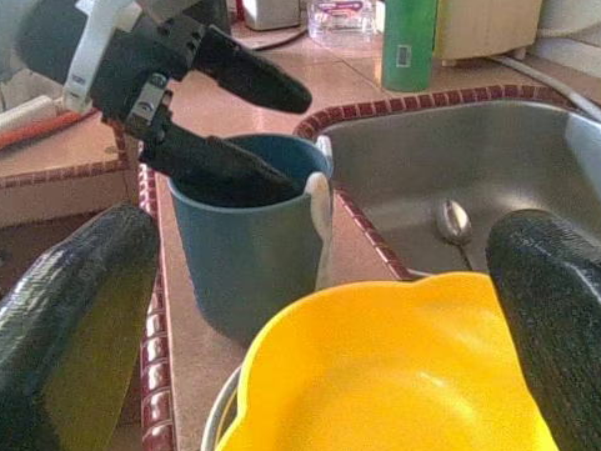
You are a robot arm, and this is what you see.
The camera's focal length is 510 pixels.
Prompt: how far away is the spot at (390, 362) from the camera in this shot
No need to be exact. Tell me briefly.
Response: Estimated at 22 cm.

Prompt: Which is closer to where the photo was taken from, the spot at (456, 351) or the spot at (28, 125)? Tell me briefly.
Response: The spot at (456, 351) is in front.

Prompt: Kindly provide the distance between the spot at (340, 325) and the spot at (429, 46). No need to be exact. Tell me briefly.
Response: Roughly 46 cm.

Prompt: how far away is the spot at (456, 351) from the spot at (28, 125)
No need to be exact. Tell me briefly.
Response: About 77 cm.

Prompt: What's the camera's distance to the spot at (53, 255)? No need to be exact. Tell me briefly.
Response: Around 7 cm.

Prompt: What's nearer the camera in this picture, the spot at (340, 325) or the spot at (429, 46)? Tell me briefly.
Response: the spot at (340, 325)

Prompt: Tell me the distance from the viewpoint to the spot at (357, 252). No need to be exact. Tell me briefly.
Response: The depth is 34 cm.

